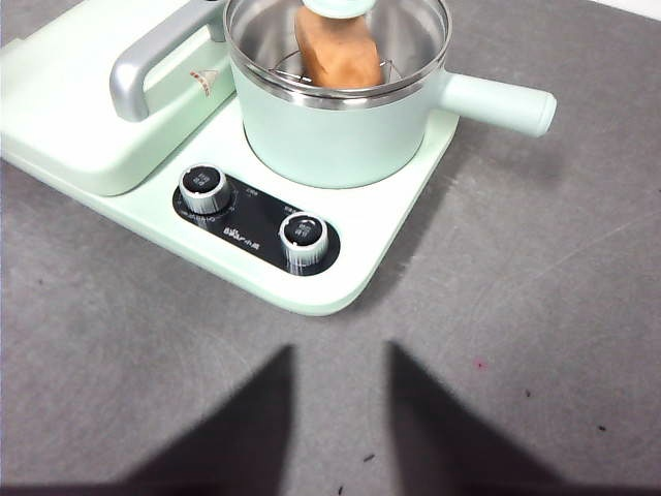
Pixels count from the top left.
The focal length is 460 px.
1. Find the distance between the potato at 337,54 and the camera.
326 mm
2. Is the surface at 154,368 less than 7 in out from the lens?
no
